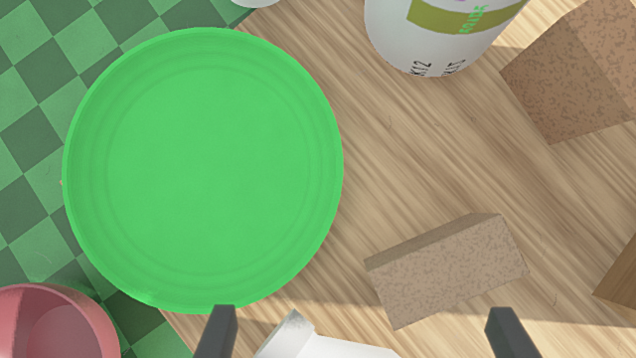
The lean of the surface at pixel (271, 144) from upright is 90°.
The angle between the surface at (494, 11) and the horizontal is 90°.
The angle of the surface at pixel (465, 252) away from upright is 90°.
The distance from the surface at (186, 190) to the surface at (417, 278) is 13.4 centimetres.
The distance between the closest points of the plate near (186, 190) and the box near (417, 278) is 2.4 centimetres.
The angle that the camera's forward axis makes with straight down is 6°.
